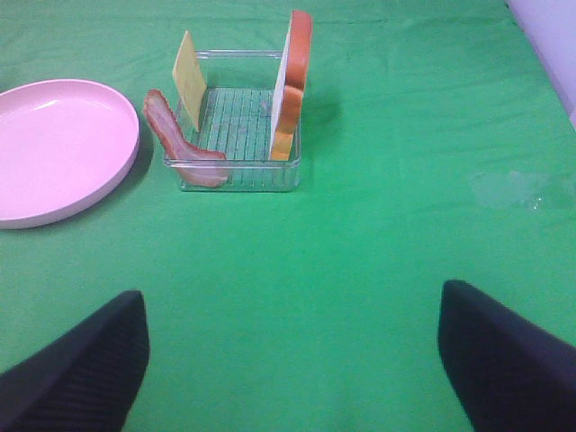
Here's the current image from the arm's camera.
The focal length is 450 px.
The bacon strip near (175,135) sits 36 cm from the gripper's fingertips.
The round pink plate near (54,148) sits 45 cm from the gripper's fingertips.
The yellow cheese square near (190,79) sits 44 cm from the gripper's fingertips.
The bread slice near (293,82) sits 32 cm from the gripper's fingertips.
